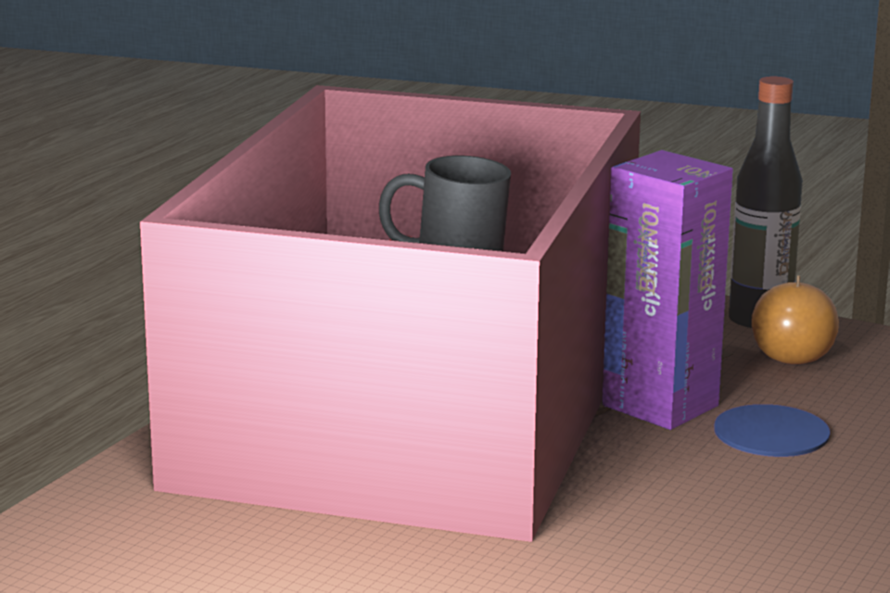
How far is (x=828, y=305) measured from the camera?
1768 mm

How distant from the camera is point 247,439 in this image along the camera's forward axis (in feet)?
4.958

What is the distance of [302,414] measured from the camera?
1.491 m

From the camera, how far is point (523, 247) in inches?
71.60

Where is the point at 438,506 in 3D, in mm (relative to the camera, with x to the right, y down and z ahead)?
(-4, 156, 1487)

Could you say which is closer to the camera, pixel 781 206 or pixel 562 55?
pixel 781 206

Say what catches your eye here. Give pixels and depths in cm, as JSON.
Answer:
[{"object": "mug", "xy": [455, 203], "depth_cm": 159.1}, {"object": "box", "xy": [666, 287], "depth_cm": 162.2}]

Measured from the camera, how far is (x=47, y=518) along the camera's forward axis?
4.944 feet

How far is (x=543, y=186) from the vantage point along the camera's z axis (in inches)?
70.58

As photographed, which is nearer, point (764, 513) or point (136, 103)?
point (764, 513)

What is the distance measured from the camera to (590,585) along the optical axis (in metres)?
1.418

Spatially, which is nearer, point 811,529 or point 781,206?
point 811,529

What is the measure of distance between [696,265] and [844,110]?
12.229 feet

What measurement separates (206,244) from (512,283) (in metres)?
0.230

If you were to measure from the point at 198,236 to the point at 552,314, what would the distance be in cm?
26.4

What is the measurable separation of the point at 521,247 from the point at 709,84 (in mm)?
3581

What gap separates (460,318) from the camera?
56.24 inches

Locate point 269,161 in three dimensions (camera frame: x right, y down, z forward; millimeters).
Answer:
(-148, -114, 1692)
